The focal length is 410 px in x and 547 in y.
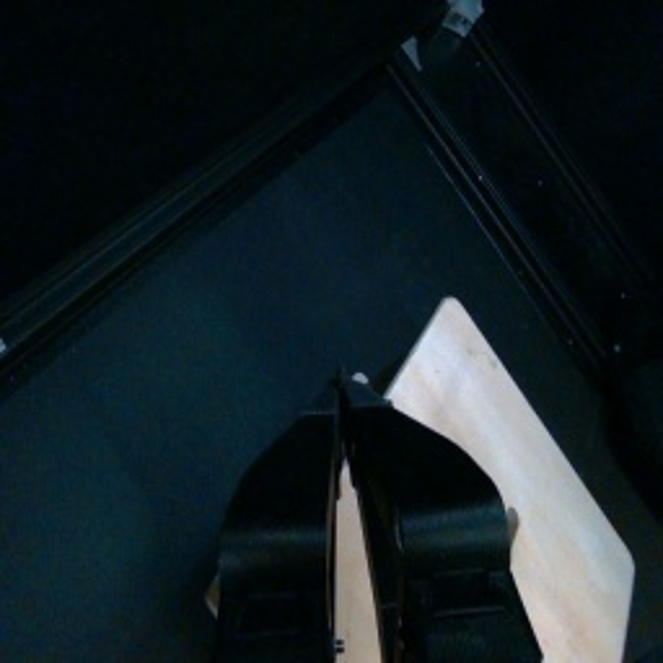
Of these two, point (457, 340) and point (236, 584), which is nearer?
point (236, 584)

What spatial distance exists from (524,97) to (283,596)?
54.9 centimetres

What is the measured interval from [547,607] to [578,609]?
2.0 cm

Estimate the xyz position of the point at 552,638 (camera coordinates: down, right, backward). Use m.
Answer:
(0.101, 0.097, -0.177)

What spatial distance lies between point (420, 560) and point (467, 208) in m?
0.378

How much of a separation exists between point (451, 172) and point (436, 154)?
2.1 cm

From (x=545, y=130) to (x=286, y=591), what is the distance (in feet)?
1.801

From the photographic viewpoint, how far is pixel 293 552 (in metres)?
0.070

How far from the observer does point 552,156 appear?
49.3cm

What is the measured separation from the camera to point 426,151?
1.323 feet

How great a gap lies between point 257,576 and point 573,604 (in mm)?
182

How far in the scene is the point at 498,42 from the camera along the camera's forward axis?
491 millimetres

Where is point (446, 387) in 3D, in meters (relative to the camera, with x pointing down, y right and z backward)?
(0.018, 0.052, -0.187)

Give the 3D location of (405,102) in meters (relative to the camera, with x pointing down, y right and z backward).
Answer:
(-0.172, 0.071, -0.399)

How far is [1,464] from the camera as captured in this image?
0.203 metres

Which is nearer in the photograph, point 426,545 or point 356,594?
point 426,545

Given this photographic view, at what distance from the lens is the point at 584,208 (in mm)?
494

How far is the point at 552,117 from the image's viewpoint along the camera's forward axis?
49.6 cm

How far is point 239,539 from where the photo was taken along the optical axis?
0.233 ft

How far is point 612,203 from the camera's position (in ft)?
1.627
